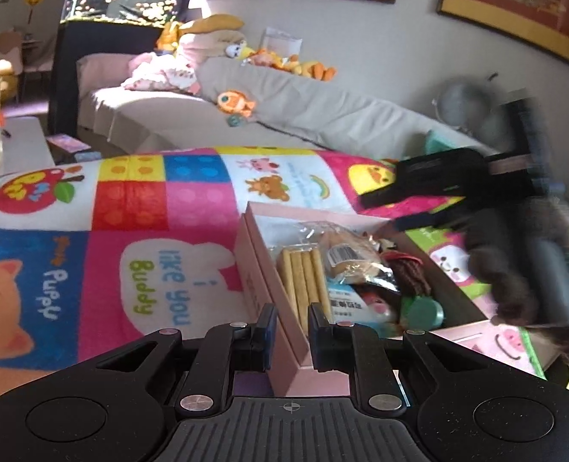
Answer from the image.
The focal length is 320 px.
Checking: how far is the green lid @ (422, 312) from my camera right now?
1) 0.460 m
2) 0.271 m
2) 0.271 m
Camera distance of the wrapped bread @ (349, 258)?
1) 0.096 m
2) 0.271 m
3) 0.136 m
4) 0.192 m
2) 0.271 m
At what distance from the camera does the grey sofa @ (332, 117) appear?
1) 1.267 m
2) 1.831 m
1) 1.267 m
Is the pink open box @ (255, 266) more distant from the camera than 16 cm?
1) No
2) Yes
2) Yes
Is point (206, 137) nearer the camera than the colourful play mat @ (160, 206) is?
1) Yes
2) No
2) No
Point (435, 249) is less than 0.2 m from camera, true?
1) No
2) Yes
1) No
